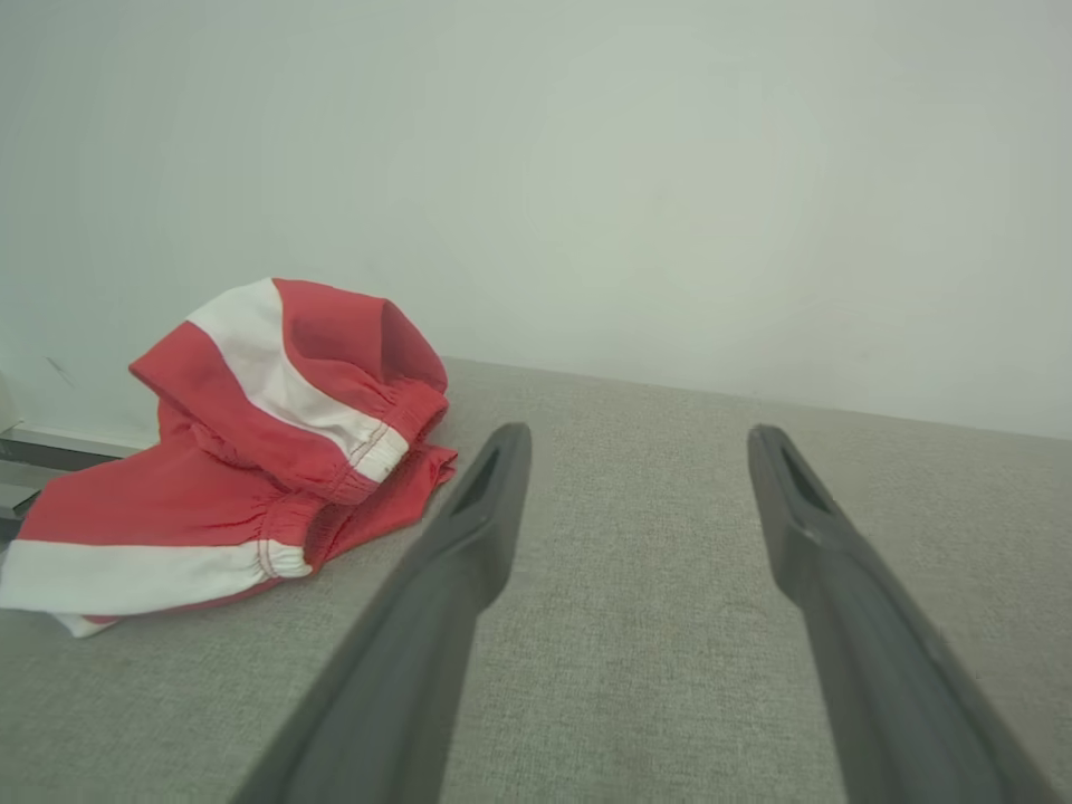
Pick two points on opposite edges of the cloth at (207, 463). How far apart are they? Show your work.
True size ~ 10.7 cm
Opposite edges: (152, 350), (268, 585)
Apparent size = sqrt((268 - 152)**2 + (585 - 350)**2) = 262 px
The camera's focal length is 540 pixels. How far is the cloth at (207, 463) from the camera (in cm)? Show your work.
Distance = focal length * true size / apparent size = 540 * 10.7 / 262 = 22.1 cm
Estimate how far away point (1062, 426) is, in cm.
64.9
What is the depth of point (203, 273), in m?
0.624
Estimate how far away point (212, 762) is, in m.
0.178
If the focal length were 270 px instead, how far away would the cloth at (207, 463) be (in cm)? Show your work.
Distance = focal length * true size / apparent size = 270 * 10.7 / 262 = 11.0 cm
